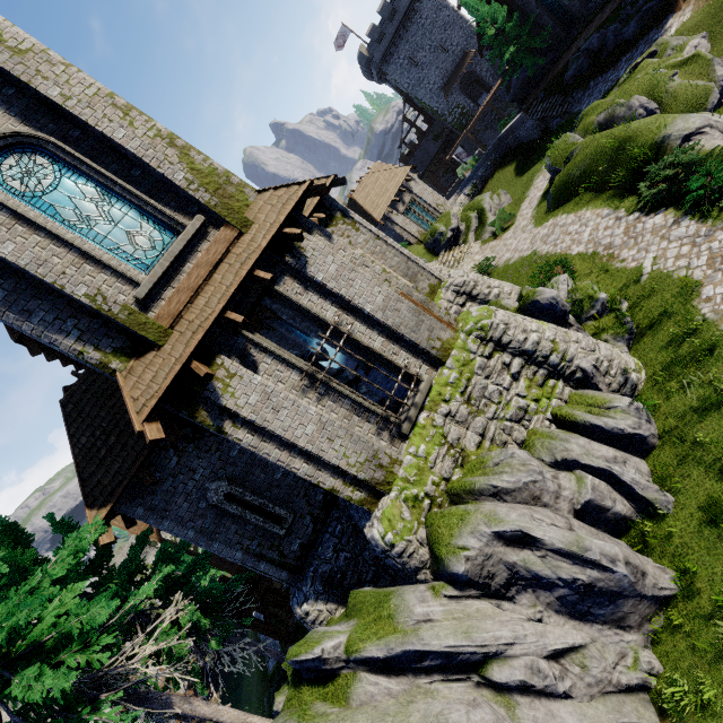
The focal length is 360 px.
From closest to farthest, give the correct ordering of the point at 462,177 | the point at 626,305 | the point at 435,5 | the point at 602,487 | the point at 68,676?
1. the point at 68,676
2. the point at 602,487
3. the point at 626,305
4. the point at 462,177
5. the point at 435,5

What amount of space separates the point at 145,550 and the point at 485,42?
260ft

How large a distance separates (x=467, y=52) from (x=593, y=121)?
36093 mm

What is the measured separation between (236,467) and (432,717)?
7.43 meters

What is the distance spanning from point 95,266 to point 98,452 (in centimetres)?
530

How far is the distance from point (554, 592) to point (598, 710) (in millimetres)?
2112

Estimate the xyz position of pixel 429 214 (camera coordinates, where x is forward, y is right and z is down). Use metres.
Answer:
(33.56, 6.35, -13.69)

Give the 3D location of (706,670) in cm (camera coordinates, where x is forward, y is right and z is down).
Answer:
(648, 619, 554)

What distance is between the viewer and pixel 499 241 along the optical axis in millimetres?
24344

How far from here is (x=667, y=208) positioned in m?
13.0

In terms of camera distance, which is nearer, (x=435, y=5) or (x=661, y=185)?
(x=661, y=185)

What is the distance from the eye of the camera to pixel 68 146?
319 inches

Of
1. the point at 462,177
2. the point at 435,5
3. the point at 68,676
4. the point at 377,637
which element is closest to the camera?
the point at 68,676

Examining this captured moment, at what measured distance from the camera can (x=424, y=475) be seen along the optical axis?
29.7 ft

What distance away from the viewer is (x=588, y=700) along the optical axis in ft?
22.9

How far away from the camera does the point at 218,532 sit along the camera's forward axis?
10.5 metres

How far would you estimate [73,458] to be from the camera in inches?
395

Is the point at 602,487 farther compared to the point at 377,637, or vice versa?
the point at 602,487

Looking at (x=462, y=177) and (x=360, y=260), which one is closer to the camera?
(x=360, y=260)

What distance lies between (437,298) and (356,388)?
510 cm

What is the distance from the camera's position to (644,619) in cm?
727

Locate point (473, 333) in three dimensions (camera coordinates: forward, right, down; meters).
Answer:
(10.23, 3.18, -0.78)

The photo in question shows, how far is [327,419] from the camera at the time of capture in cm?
880
